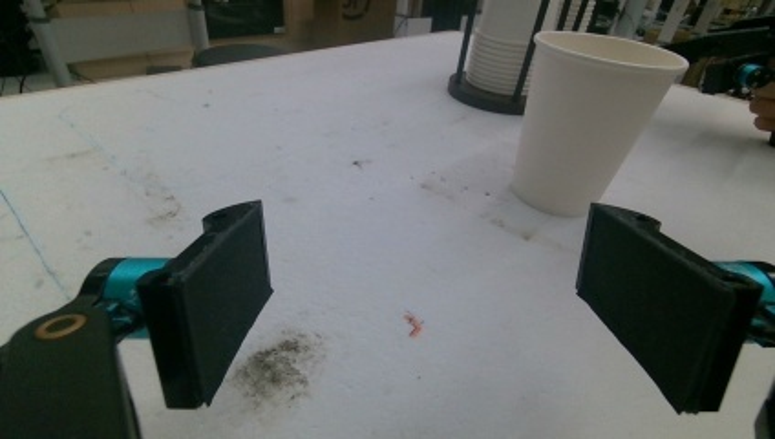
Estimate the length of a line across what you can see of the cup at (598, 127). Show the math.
Physical span ≈ 10.8 cm
Endpoints: (584, 214), (614, 37)
Apparent span = √((614 - 584)² + (214 - 37)²) = 180 px
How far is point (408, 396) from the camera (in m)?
0.137
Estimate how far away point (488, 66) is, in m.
0.379
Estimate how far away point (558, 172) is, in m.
0.226
